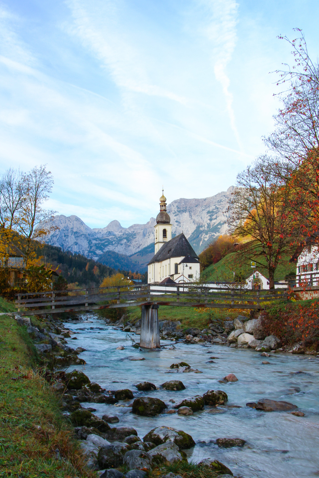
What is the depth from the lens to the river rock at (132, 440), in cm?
687.5
